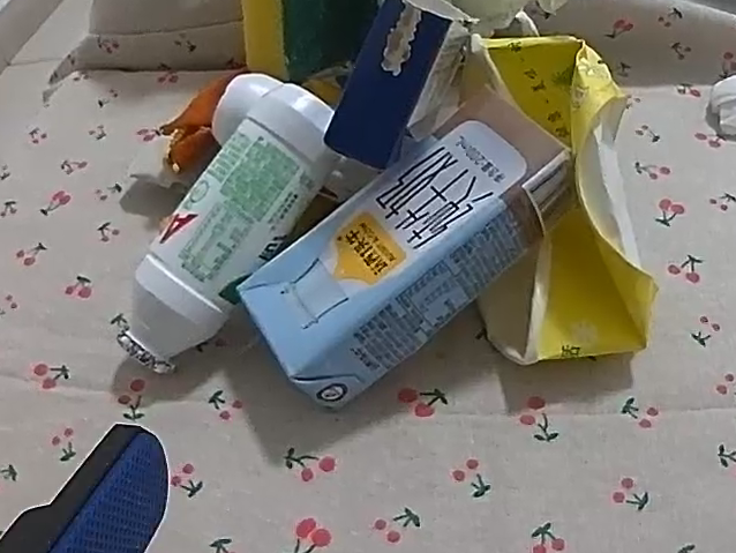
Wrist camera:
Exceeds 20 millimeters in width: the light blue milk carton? Yep.
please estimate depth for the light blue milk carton The depth is 237 millimeters.
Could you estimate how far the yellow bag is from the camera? Estimated at 249 millimeters.
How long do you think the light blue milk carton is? Looks like 118 millimeters.
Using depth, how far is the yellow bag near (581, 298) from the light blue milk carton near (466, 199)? Approximately 55 millimeters.
